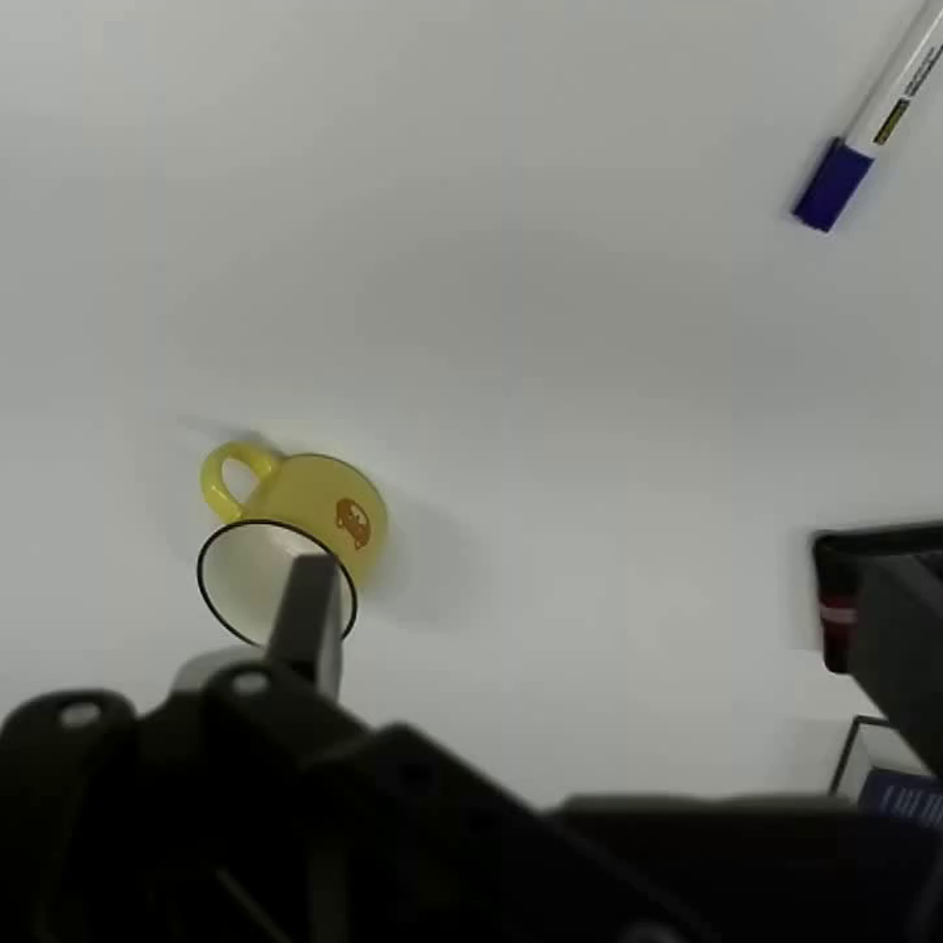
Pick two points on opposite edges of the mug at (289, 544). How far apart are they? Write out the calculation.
Actual span ≈ 10.6 cm
Opposite edges: (206, 542), (383, 547)
Span in pixels = sqrt((383 - 206)^2 + (547 - 542)^2) = 177 px
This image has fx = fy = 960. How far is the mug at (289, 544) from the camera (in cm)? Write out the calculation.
Distance = focal length * actual span / span in pixels = 960 * 10.6 / 177 = 57.5 cm
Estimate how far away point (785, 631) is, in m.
0.59
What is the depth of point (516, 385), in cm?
54.0
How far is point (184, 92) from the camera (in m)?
0.49
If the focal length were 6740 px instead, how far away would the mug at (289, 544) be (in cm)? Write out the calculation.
Distance = focal length * actual span / span in pixels = 6740 * 10.6 / 177 = 403.6 cm
